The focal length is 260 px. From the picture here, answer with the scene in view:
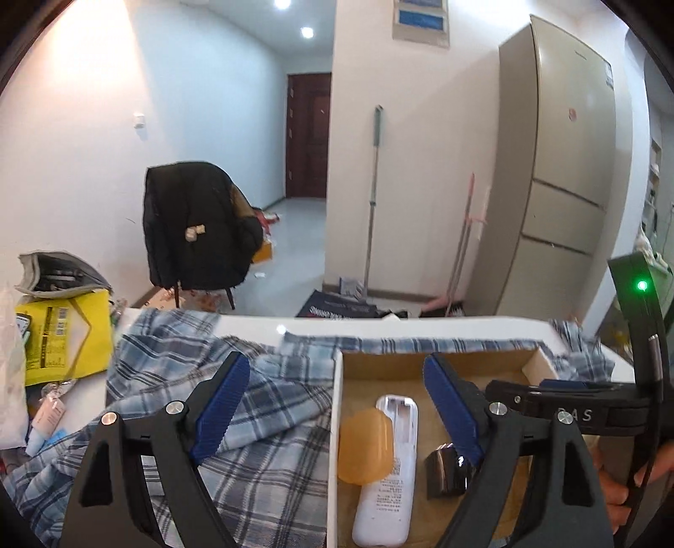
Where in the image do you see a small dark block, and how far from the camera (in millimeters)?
(443, 467), 146 millimeters

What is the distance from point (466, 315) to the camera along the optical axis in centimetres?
151.2

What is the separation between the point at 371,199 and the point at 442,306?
720mm

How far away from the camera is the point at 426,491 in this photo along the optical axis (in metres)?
0.149

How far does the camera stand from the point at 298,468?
16.3 centimetres

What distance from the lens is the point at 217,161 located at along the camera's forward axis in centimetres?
215.3

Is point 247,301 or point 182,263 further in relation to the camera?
point 247,301

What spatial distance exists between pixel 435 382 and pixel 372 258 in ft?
4.889

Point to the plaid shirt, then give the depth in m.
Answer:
[269, 425], 0.200 m

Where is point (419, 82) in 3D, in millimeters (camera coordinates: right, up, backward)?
(444, 1083, -1023)

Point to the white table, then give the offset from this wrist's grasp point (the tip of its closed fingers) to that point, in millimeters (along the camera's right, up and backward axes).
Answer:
[253,326], offset (-109, -21, -196)

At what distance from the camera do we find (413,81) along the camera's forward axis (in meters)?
1.028

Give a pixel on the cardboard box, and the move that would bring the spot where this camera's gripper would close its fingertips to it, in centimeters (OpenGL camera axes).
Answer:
(335, 422), offset (-0.1, -6.6, -4.0)

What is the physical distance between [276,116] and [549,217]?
12.068ft

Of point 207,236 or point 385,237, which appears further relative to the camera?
point 385,237

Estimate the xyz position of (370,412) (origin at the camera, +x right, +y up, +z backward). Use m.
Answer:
(0.026, -0.100, -0.185)

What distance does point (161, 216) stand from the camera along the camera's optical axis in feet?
3.300

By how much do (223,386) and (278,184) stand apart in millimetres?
4138

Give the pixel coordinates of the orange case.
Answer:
(366, 445)

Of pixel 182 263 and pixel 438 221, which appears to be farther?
pixel 438 221

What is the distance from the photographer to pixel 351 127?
1224 mm

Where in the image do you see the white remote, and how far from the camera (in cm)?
(390, 467), 14.6 cm

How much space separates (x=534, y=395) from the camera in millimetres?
113
